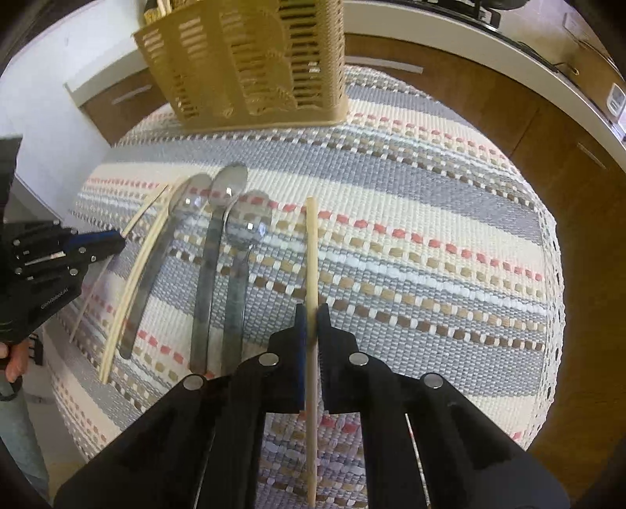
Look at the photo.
(1) i need the depth for the basket at (250, 67)
Solution: 147 millimeters
(2) Find the depth of the spot at pixel (348, 59).
Solution: 258 millimeters
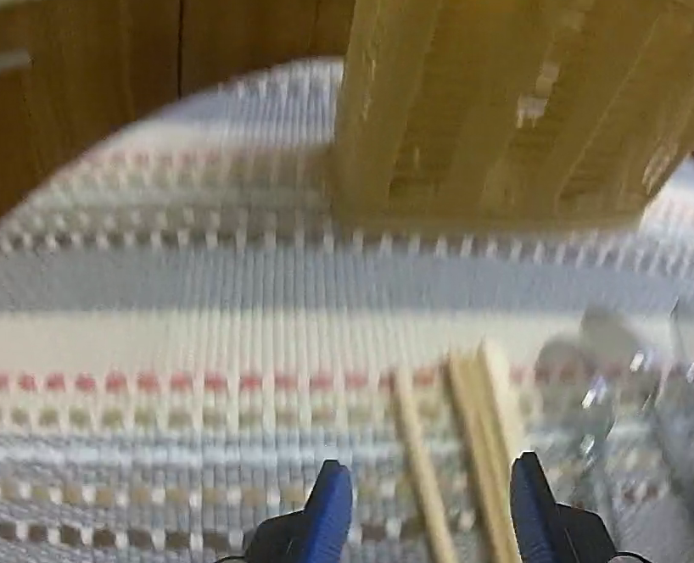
(3) i need the depth for the striped cloth at (164, 376)
Solution: 183 millimeters
(4) Find the depth of the spot at pixel (123, 479).
Solution: 156 millimeters
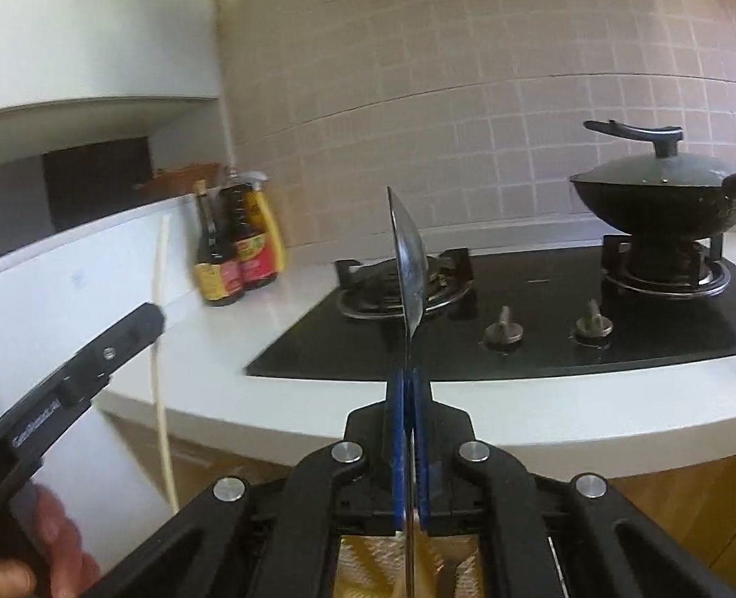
(5) i need the depth for the covered wok at (662, 197)
Solution: 318 millimeters
(6) Find the depth of the spot at pixel (441, 344).
Solution: 421 millimeters
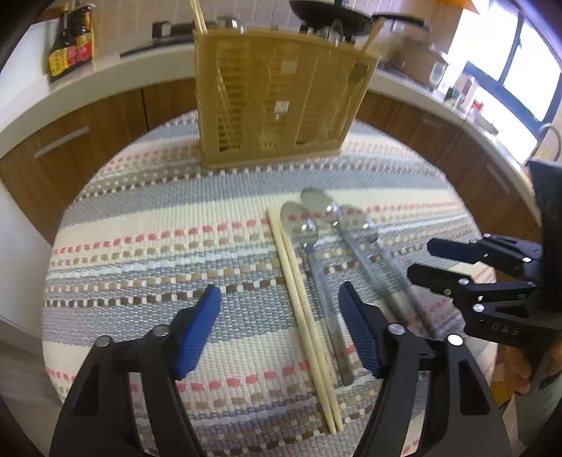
(7) i need the depth for the spot at pixel (464, 231)
Solution: 251 millimeters
(8) Find the depth of the striped woven mat at (158, 246).
Solution: 164 millimeters
